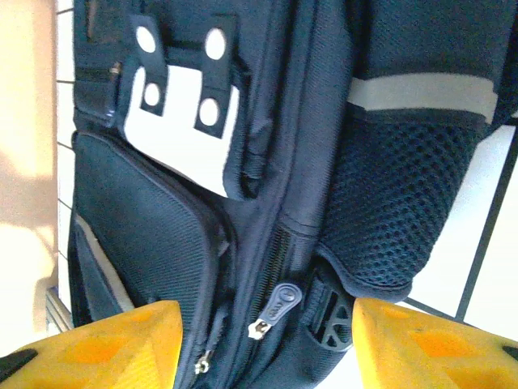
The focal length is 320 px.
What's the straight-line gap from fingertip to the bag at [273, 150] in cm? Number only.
8.3
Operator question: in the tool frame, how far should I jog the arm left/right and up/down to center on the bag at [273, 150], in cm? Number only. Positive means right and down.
[0.5, -2.4]
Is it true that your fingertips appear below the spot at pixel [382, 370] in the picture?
no
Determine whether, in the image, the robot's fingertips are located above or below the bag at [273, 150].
below
